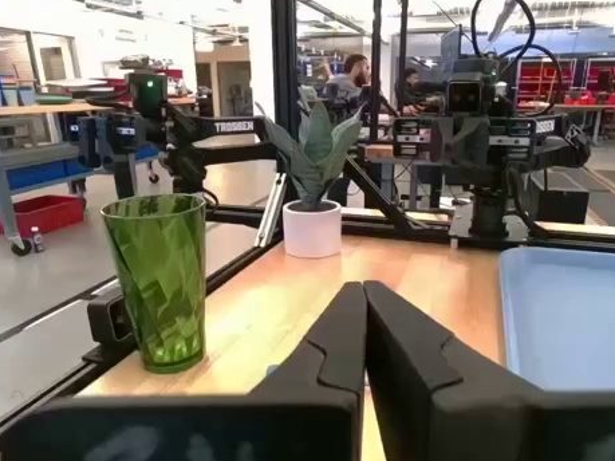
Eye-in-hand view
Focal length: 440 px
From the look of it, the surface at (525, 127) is 57.0 cm from the camera.
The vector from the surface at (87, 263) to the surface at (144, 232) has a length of 314.5 cm.
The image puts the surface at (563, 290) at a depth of 56.5 cm.
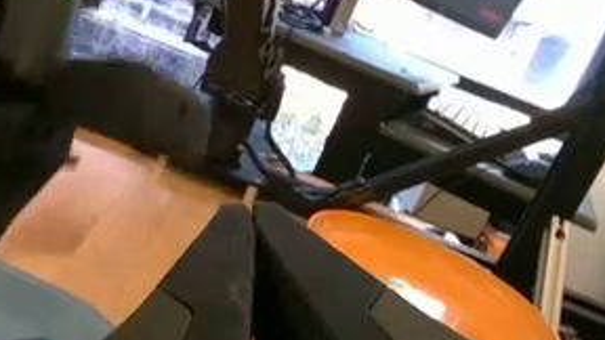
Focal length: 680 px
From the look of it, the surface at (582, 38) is 342.2 cm from the camera.
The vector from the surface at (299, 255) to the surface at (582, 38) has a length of 363.2 cm.
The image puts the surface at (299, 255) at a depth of 8.8 cm.
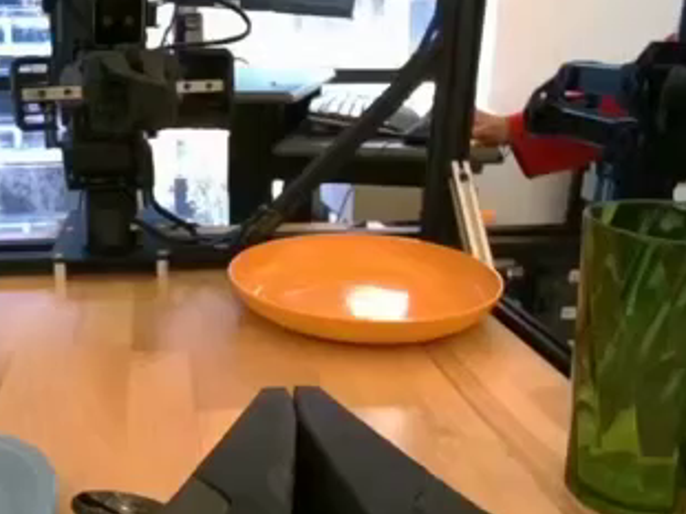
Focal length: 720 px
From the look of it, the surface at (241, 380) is 53.1 cm from the camera.
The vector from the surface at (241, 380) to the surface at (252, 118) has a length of 69.7 cm.
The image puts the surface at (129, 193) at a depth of 73.2 cm.
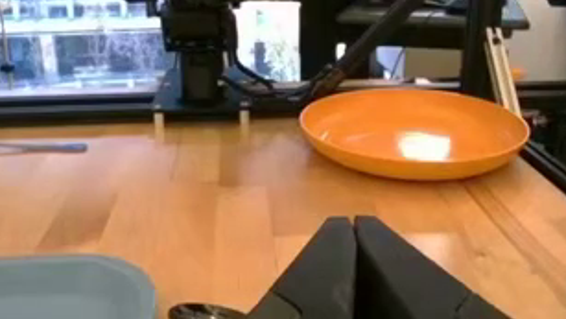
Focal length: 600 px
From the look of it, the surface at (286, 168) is 63.7 cm from the camera.
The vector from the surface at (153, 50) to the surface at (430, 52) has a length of 237.1 cm.
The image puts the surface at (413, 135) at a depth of 72.1 cm.
